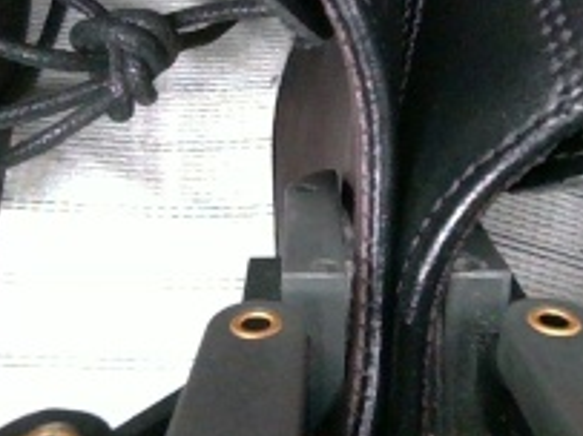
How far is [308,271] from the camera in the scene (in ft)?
0.261

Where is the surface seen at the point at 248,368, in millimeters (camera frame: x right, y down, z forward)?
(-4, 16, 67)

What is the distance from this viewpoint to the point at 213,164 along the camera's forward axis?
237 millimetres

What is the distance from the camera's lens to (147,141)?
238 millimetres

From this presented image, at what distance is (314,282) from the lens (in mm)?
79

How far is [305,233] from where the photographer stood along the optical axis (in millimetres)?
88

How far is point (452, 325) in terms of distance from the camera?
0.081 meters

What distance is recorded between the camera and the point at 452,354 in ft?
0.270

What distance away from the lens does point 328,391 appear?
0.270ft

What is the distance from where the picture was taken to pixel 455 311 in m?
0.081
